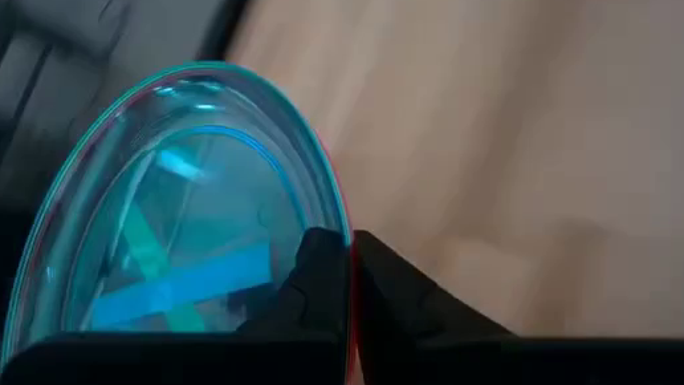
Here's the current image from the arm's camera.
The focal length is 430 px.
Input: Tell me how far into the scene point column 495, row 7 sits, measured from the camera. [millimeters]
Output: About 263 mm.
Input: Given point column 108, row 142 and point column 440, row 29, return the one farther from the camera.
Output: Point column 440, row 29.
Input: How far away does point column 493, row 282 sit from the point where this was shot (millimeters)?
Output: About 223 mm.
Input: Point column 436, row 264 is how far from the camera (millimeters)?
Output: About 238 mm.
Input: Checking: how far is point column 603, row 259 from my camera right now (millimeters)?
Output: About 203 mm.
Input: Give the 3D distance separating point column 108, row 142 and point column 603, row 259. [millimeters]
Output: About 221 mm.
